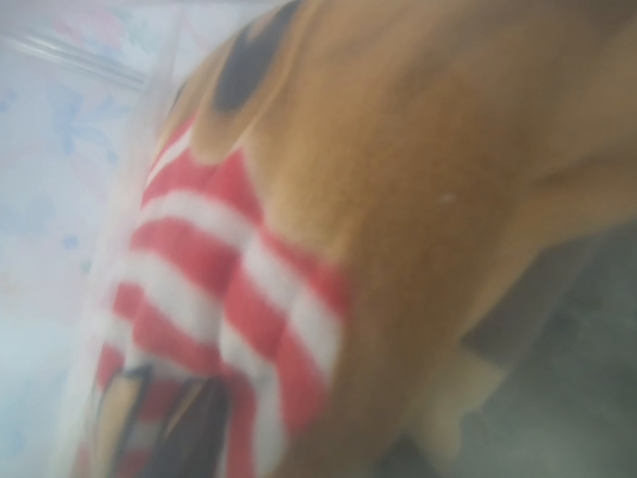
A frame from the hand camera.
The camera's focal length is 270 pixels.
Distance between point (52, 437) and point (108, 108) please
[metres] Digits only.
0.659

In terms of distance to the camera, which is greater: point (108, 108) or point (52, 437)?
point (108, 108)

How far does point (61, 256) lie from the point of view of this shot? [metres] Digits only.
0.504

point (73, 245) further from lens than point (179, 352)
Yes

Point (226, 199) vs point (63, 297), which is nearer the lens?
point (226, 199)

In the actual world, point (179, 352) is how far from point (226, 199)? [metres] Digits only.
0.050

